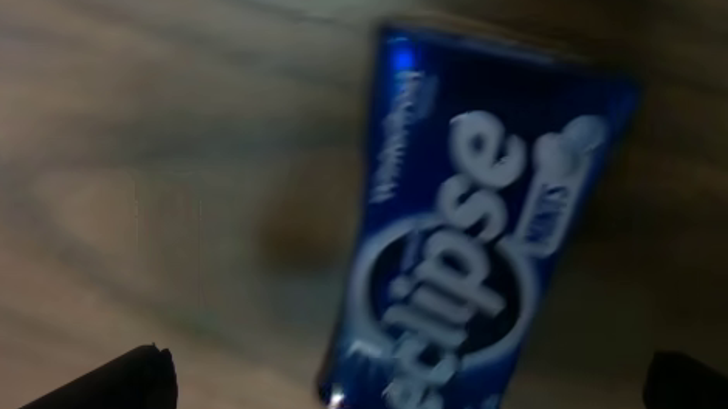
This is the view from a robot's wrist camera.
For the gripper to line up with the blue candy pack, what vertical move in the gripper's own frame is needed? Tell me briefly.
4.8 centimeters up in the wrist view.
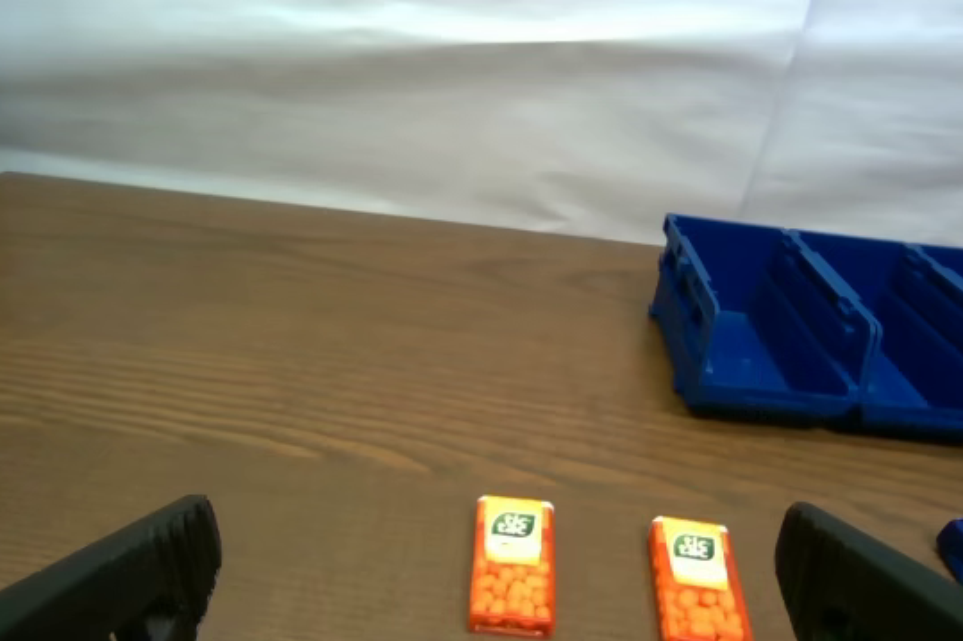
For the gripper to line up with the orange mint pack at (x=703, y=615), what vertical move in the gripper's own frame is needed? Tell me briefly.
14.9 centimeters down in the wrist view.
